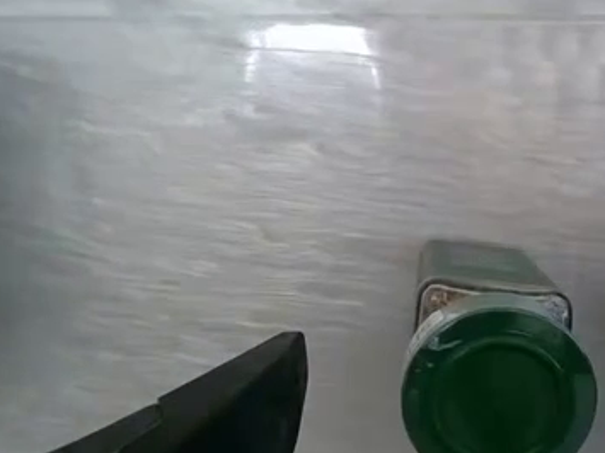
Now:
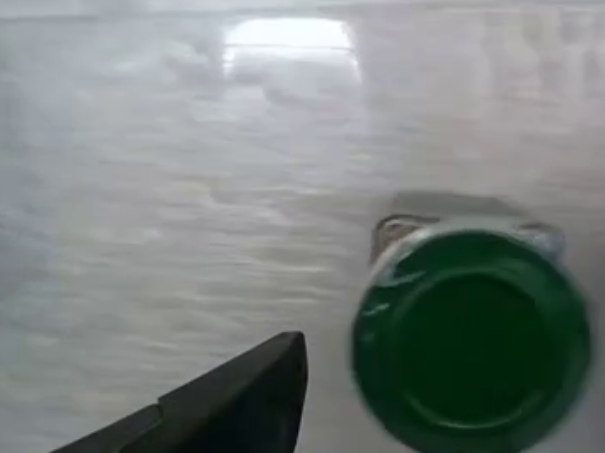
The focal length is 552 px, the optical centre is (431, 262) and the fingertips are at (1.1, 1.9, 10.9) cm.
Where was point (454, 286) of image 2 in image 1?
[485, 351]
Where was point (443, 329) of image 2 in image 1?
[476, 385]
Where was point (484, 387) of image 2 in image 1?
[508, 431]
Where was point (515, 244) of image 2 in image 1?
[536, 317]
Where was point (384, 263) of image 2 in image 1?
[430, 330]
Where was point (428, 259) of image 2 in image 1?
[466, 330]
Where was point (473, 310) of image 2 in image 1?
[501, 371]
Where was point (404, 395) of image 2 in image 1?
[443, 437]
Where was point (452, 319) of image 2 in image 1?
[483, 377]
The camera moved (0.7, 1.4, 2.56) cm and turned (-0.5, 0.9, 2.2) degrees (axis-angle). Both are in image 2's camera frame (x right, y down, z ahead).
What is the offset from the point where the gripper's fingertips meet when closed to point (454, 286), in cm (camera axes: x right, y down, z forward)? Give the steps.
Match in image 1: (485, 351)
Lens distortion: small
Corrected for the turn = (485, 351) rotated by (0.5, -0.9, -2.2) degrees = (479, 344)
Shift in y = 344 - 286 = 58 px
Pixels from centre = 344 - 262 = 82 px
Depth = (focal length · move down - pixels from centre · move ahead) / shift = (552 · 1.4 - 82 · 2.56) / 58 = (772.8 - 209.92) / 58 = 562.88 / 58 = 9.7 cm
Right of the camera = (x - centre x) · depth / focal length = (454 - 431) · 9.7 / 552 = 0.4 cm
Down from the camera = (y - centre y) · depth / focal length = (286 - 262) · 9.7 / 552 = 0.4 cm
Offset = (right, down, depth) - fingertips = (0.4, 0.4, 9.7) - (1.1, 1.9, 10.9) = (-0.7, -1.5, -1.2) cm
Between the fingers? maybe
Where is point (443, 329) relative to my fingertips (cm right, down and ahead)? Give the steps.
Match in image 1: (476, 385)
Lens distortion: small
Corrected for the turn = (476, 385) rotated by (0.5, -0.9, -2.2) degrees = (472, 378)
Shift in y = 378 - 329 = 49 px
Pixels from centre = 378 - 262 = 116 px
Depth = (focal length · move down - pixels from centre · move ahead) / shift = (552 · 1.4 - 116 · 2.56) / 49 = (772.8 - 296.96) / 49 = 475.84 / 49 = 9.7 cm
Right of the camera = (x - centre x) · depth / focal length = (443 - 431) · 9.7 / 552 = 0.2 cm
Down from the camera = (y - centre y) · depth / focal length = (329 - 262) · 9.7 / 552 = 1.2 cm
Offset = (right, down, depth) - fingertips = (0.2, 1.2, 9.7) - (1.1, 1.9, 10.9) = (-0.9, -0.7, -1.2) cm
Between the fingers? maybe
